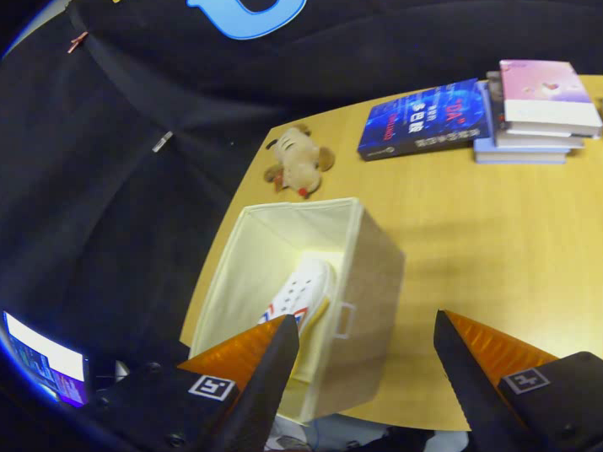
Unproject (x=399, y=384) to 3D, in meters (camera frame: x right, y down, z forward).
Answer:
(0.110, 0.240, 0.289)

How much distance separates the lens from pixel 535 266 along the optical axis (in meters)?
0.262

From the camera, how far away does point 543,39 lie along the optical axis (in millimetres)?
329

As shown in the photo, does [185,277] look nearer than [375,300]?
No

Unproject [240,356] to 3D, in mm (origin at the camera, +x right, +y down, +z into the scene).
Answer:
(-29, 64, 106)

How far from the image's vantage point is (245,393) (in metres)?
0.079

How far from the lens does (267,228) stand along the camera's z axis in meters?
0.443

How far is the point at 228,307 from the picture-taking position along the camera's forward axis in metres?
0.381

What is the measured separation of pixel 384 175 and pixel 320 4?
0.549 m

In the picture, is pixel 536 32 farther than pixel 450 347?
Yes

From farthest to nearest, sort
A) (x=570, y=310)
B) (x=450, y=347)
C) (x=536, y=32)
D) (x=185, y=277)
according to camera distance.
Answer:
1. (x=185, y=277)
2. (x=536, y=32)
3. (x=570, y=310)
4. (x=450, y=347)

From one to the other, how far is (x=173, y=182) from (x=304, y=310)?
0.913 m

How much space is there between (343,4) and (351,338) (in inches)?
30.91

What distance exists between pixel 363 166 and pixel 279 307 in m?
0.363

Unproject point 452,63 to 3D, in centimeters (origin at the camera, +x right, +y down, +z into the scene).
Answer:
(37.3, -49.9, 53.2)

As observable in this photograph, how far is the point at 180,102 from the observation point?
923mm

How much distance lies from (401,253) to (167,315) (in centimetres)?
91.4

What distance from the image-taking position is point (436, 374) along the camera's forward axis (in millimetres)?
268

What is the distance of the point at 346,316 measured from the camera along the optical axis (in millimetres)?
241

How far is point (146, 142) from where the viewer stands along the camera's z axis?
0.961 meters

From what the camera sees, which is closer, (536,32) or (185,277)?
(536,32)

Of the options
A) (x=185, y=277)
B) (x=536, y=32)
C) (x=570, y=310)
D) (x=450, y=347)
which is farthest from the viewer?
(x=185, y=277)

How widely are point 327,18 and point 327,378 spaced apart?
2.703 ft
